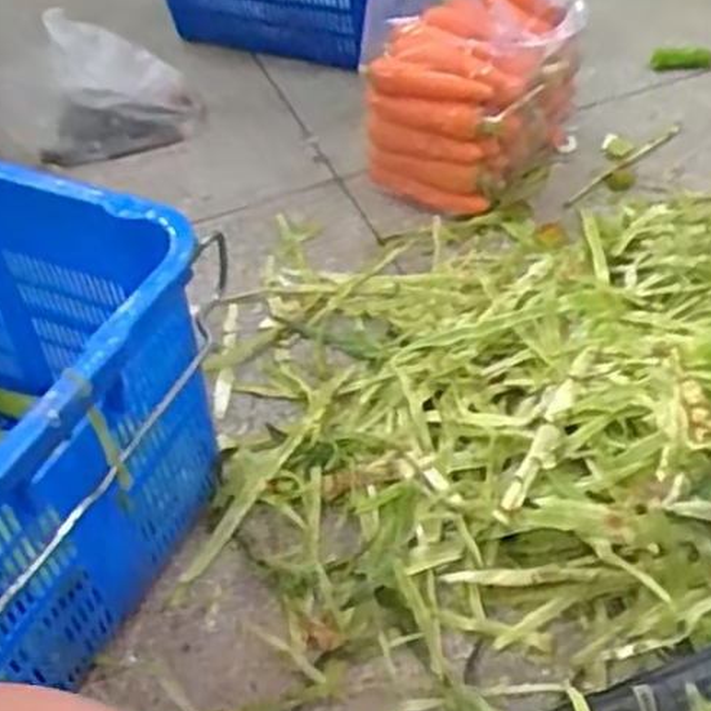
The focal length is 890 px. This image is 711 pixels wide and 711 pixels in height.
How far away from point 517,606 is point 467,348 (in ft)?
1.102

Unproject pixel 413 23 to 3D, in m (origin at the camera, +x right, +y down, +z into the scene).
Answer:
(0.078, -0.445, 1.197)

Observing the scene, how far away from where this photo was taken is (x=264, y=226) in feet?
4.455

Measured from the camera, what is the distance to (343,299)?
4.032 ft

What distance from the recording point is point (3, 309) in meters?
1.053

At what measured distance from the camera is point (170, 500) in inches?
37.58

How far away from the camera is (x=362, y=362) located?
1144mm

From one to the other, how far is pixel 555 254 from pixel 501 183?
0.611 ft

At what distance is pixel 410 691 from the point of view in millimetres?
865

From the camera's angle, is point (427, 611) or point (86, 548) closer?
point (86, 548)

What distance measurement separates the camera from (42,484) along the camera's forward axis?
2.271 feet

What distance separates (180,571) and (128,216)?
0.390 meters

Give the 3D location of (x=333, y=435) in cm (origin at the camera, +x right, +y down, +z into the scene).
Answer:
(-2.6, 9.4, 103.9)

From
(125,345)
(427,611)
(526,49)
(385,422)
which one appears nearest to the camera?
(125,345)

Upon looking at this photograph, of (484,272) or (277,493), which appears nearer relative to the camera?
(277,493)

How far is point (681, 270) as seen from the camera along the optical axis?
113.6 centimetres

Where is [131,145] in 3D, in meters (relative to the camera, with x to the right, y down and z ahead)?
(-0.385, -0.360, 1.522)

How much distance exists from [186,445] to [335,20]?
2.916ft

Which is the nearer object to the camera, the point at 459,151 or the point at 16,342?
the point at 16,342

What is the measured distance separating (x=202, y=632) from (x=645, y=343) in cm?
59.6

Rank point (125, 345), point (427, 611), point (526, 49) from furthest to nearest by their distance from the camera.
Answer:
1. point (526, 49)
2. point (427, 611)
3. point (125, 345)

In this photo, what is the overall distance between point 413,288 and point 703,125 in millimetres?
566

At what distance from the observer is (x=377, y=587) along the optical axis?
0.920 metres
